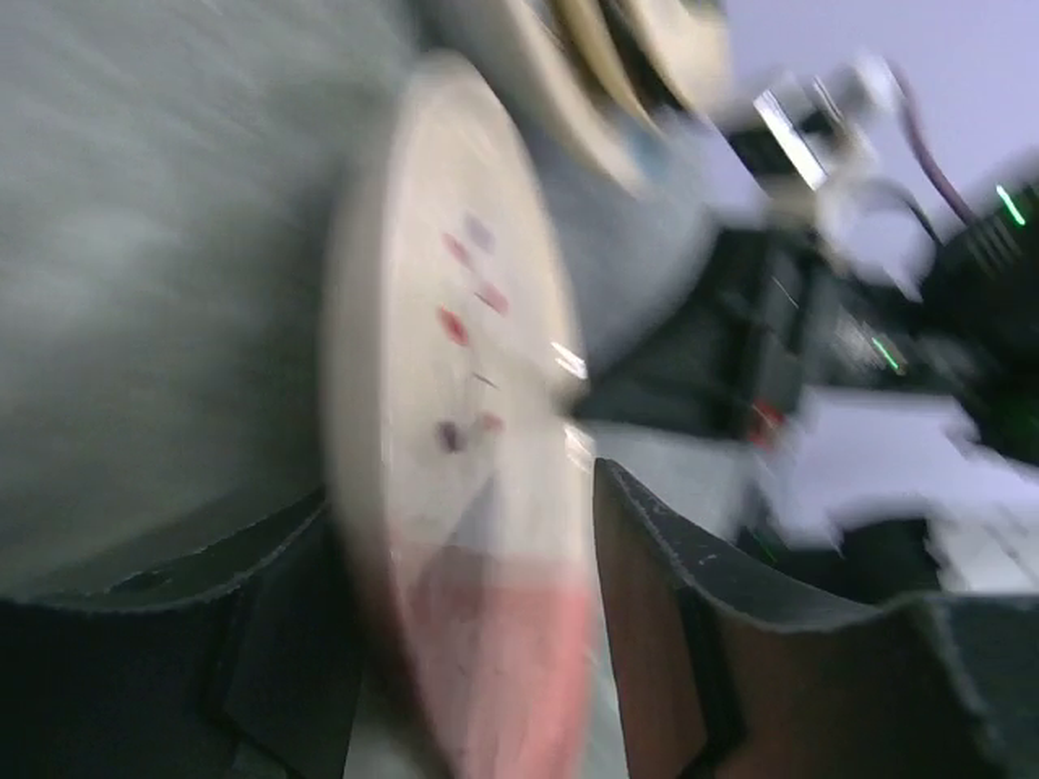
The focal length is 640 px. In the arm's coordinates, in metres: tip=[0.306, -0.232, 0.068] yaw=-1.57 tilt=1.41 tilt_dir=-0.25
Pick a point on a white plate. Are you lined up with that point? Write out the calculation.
White plate: pixel (460, 471)
Where the gripper would land if lowered vertically: (325, 496)
Error right in the picture ≈ 0.011 m
Error up in the picture ≈ 0.004 m
Picture right, in the arm's axes = (cos(yaw), sin(yaw)) = (cos(-1.57), sin(-1.57)) = (0.001, -1.000)
Picture up, in the arm's axes = (-sin(yaw), cos(yaw)) = (1.000, 0.001)
Move = error right · picture right + error up · picture up = 0.011 · (0.001, -1.000) + 0.004 · (1.000, 0.001) = (0.004, -0.011) m
New position = tip + move = (0.306, -0.232) + (0.004, -0.011) = (0.310, -0.243) m
Distance to move = √(0.004² + (-0.011)²) = 0.012 m
Lined up (within 0.02 m)? 0.012 < 0.02, so yes
